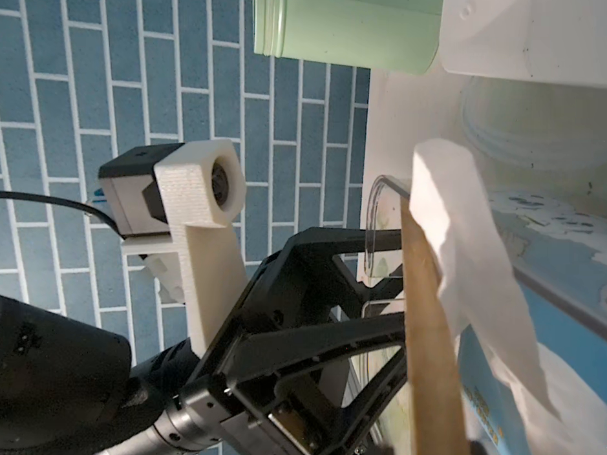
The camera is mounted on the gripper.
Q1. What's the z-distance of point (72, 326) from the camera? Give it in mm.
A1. roughly 231 mm

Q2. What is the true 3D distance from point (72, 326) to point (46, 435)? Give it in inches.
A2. roughly 1.7 in

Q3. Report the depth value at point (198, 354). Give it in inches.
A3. roughly 8.4 in

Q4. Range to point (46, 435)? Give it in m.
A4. roughly 0.229 m

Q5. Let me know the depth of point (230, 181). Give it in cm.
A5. roughly 19.4 cm

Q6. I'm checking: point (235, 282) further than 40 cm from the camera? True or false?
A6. false

